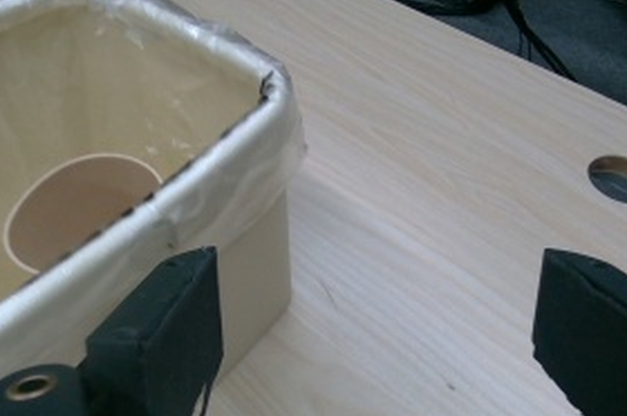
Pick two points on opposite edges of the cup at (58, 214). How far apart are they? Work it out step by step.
Real size: about 6.8 cm
Edge pixels: (7, 253), (133, 159)
Size in pixels = sqrt((133 - 7)^2 + (253 - 159)^2) = 157 px
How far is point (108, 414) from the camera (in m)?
0.07
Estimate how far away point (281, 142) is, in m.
0.18
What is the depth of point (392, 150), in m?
0.38
